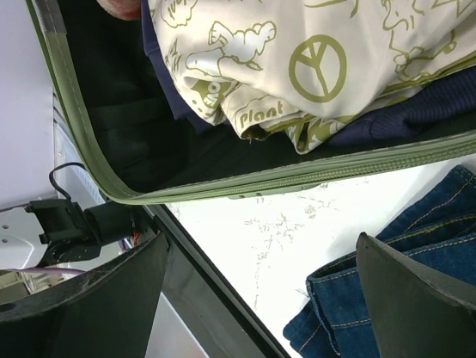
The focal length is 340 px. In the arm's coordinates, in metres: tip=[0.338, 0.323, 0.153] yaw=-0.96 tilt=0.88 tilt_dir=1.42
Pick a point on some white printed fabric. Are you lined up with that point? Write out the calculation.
White printed fabric: pixel (295, 62)
Spot straight below the gripper: (385, 181)
Offset right in the picture ≈ -0.017 m
Offset up in the picture ≈ 0.078 m
Picture right, in the arm's axes = (cos(yaw), sin(yaw)) = (cos(-0.96), sin(-0.96)) = (0.574, -0.819)
Picture up, in the arm's axes = (-sin(yaw), cos(yaw)) = (0.819, 0.574)
Move = offset right * picture right + offset up * picture up = -0.017 * (0.574, -0.819) + 0.078 * (0.819, 0.574) = (0.054, 0.059) m
Target = tip + move = (0.338, 0.323) + (0.054, 0.059) = (0.392, 0.382) m
Distance to move = sqrt(0.054^2 + 0.059^2) = 0.080 m
Lined up (within 0.02 m)? 0.080 >= 0.02, so no
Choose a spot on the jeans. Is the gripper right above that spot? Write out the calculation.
Jeans: pixel (471, 231)
Spot straight below the gripper: (385, 181)
Offset right in the picture ≈ 0.065 m
Offset up in the picture ≈ -0.014 m
Picture right, in the arm's axes = (cos(yaw), sin(yaw)) = (cos(-0.96), sin(-0.96)) = (0.574, -0.819)
Picture up, in the arm's axes = (-sin(yaw), cos(yaw)) = (0.819, 0.574)
Move = offset right * picture right + offset up * picture up = 0.065 * (0.574, -0.819) + (-0.014) * (0.819, 0.574) = (0.026, -0.061) m
Target = tip + move = (0.338, 0.323) + (0.026, -0.061) = (0.364, 0.262) m
Distance to move = sqrt(0.026^2 + (-0.061)^2) = 0.066 m
Lined up (within 0.02 m)? 0.066 >= 0.02, so no
